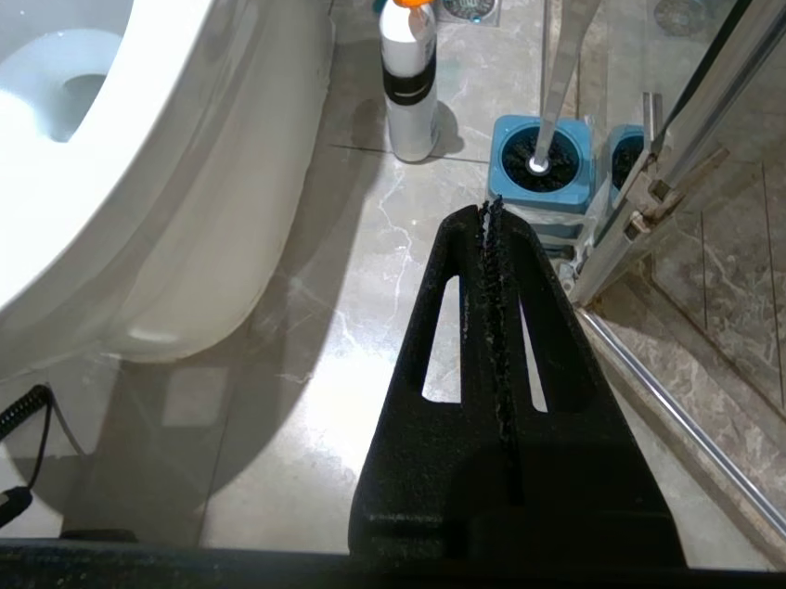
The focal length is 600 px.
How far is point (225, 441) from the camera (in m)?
0.672
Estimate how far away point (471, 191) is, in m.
0.780
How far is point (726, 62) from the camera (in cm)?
31.0
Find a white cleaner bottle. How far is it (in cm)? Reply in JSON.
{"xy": [406, 17], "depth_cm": 59.9}
